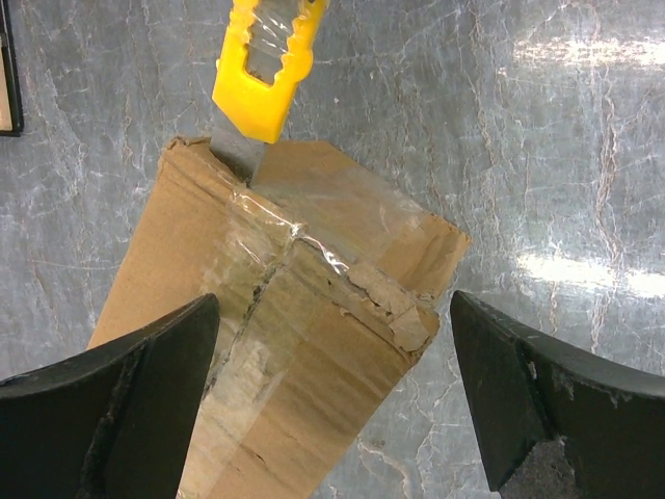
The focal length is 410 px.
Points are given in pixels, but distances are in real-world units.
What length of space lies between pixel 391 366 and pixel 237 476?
85mm

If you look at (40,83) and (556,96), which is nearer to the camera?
(556,96)

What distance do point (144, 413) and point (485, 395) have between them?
8.9cm

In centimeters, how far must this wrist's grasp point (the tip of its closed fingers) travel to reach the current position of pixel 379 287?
2.6

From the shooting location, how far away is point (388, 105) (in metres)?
0.245

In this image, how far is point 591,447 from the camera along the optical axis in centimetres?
6.7

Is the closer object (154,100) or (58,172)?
(154,100)

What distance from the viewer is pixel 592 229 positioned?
22.7cm

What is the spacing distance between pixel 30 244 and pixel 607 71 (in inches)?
17.73

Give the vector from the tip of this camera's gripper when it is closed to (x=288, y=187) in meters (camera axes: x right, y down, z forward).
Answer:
(-0.018, -0.044, 0.012)

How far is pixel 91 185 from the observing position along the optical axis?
1.065ft

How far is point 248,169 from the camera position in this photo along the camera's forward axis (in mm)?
137

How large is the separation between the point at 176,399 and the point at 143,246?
0.219 ft

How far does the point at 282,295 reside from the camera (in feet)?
0.456

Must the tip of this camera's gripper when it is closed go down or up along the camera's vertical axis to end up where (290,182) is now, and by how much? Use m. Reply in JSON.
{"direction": "up", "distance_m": 0.047}

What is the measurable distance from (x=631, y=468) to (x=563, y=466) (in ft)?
0.056

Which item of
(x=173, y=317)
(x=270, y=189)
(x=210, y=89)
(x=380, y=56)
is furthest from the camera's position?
(x=210, y=89)

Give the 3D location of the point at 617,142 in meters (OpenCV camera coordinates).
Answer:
(0.149, -0.058, 0.215)

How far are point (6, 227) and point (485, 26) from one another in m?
0.419

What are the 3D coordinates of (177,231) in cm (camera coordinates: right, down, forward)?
(-5.8, -0.7, 14.7)

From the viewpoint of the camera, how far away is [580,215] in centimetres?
22.8

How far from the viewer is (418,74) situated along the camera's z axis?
0.774 ft

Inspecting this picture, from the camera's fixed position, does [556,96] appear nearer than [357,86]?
Yes

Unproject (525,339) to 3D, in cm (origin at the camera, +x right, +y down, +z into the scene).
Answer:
(4.5, 2.1, 9.8)

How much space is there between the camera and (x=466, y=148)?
0.779 ft

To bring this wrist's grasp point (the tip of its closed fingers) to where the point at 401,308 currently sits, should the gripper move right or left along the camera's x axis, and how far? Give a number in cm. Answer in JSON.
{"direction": "right", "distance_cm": 2.2}

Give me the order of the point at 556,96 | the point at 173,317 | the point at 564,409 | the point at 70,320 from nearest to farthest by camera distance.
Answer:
the point at 564,409 → the point at 173,317 → the point at 556,96 → the point at 70,320
